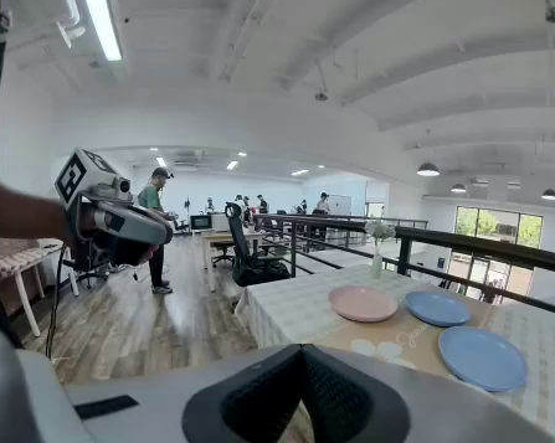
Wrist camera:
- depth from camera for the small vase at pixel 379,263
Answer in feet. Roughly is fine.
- 3 feet.
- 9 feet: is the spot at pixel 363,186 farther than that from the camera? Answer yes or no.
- Yes.
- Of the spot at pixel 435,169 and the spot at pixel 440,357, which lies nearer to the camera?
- The spot at pixel 440,357.
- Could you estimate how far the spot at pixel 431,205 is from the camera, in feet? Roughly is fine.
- 18 feet.
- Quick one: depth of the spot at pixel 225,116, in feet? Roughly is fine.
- 12 feet.
